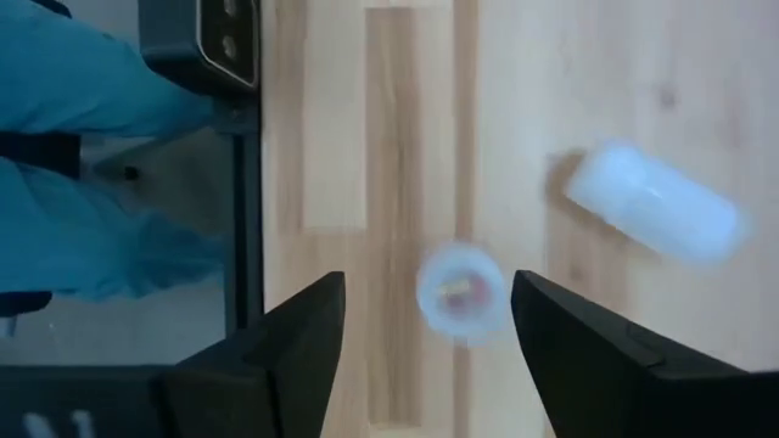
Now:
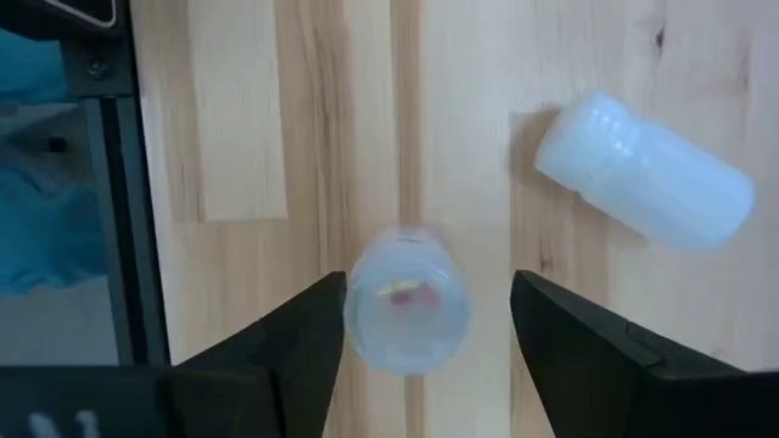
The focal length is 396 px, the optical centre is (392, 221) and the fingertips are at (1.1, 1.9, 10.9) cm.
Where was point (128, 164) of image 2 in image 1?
[247, 184]
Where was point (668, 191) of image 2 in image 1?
[673, 216]
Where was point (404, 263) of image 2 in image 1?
[458, 268]
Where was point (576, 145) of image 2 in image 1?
[599, 180]
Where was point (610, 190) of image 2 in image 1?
[627, 215]
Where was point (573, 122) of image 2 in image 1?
[597, 162]
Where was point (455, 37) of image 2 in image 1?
[503, 96]
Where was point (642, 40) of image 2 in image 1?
[650, 100]
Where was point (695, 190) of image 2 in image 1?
[694, 216]
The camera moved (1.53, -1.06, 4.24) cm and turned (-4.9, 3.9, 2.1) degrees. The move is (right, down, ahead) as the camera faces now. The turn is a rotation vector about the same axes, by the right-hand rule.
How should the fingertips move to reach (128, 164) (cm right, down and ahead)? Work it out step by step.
Same point in image 1: (247, 184)
Lens distortion: small
With the camera's turn undone = (247, 184) rotated by (4.9, -3.9, -2.1) degrees = (212, 154)
Disparity in x = 212 − 128 = 84 px
Pixels from centre = 212 − 392 = -180 px
Depth = (focal length × move right − pixels from centre × move ahead) ÷ disparity = (396 × 1.53 − (-180) × 4.24) ÷ 84 = (605.88 − (-763.2)) ÷ 84 = 1369.08 ÷ 84 = 16.3 cm
Right of the camera = (x − centre x) × depth ÷ focal length = (128 − 392) × 16.3 ÷ 396 = -10.9 cm
Down from the camera = (y − centre y) × depth ÷ focal length = (164 − 221) × 16.3 ÷ 396 = -2.3 cm
From the fingertips = (right, down, depth) − fingertips = (-10.9, -2.3, 16.3) − (1.1, 1.9, 10.9) = (-12.0, -4.2, 5.4) cm
Would closing now pinch that exact spot? no
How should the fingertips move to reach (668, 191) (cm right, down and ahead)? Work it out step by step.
Same point in image 1: (673, 216)
Lens distortion: small
With the camera's turn undone = (673, 216) rotated by (4.9, -3.9, -2.1) degrees = (635, 174)
Disparity in x = 635 − 668 = -33 px
Pixels from centre = 635 − 392 = 243 px
Depth = (focal length × move right − pixels from centre × move ahead) ÷ disparity = (396 × 1.53 − 243 × 4.24) ÷ (-33) = (605.88 − 1030.32) ÷ (-33) = -424.44 ÷ (-33) = 12.9 cm
Right of the camera = (x − centre x) × depth ÷ focal length = (668 − 392) × 12.9 ÷ 396 = 9.0 cm
Down from the camera = (y − centre y) × depth ÷ focal length = (191 − 221) × 12.9 ÷ 396 = -1.0 cm
From the fingertips = (right, down, depth) − fingertips = (9.0, -1.0, 12.9) − (1.1, 1.9, 10.9) = (7.9, -2.9, 2.0) cm
Would closing now pinch that exact spot? no
